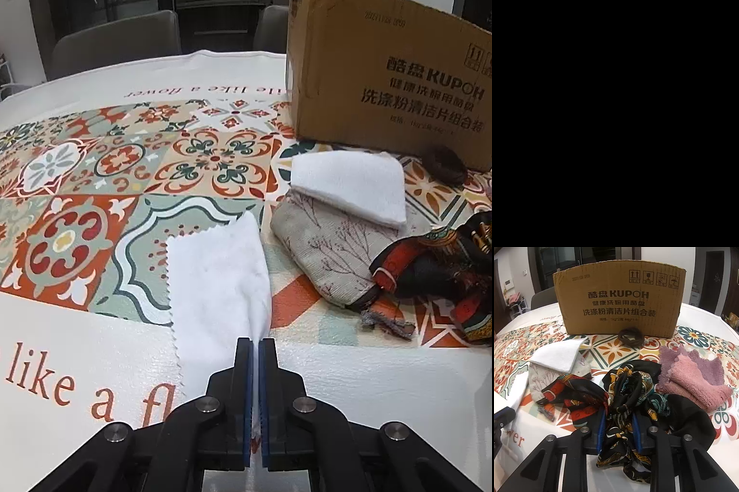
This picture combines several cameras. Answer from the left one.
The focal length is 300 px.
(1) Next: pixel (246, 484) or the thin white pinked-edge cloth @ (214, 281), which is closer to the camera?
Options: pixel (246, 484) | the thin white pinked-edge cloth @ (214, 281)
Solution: pixel (246, 484)
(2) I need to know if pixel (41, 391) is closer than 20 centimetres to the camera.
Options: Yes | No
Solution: Yes
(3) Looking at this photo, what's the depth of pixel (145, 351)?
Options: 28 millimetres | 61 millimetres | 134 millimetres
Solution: 134 millimetres
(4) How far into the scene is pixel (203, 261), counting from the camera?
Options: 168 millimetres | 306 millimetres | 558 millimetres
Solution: 168 millimetres
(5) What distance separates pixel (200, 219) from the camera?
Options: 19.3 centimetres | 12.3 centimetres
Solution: 19.3 centimetres
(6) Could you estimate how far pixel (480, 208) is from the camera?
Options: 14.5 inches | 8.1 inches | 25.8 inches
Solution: 8.1 inches
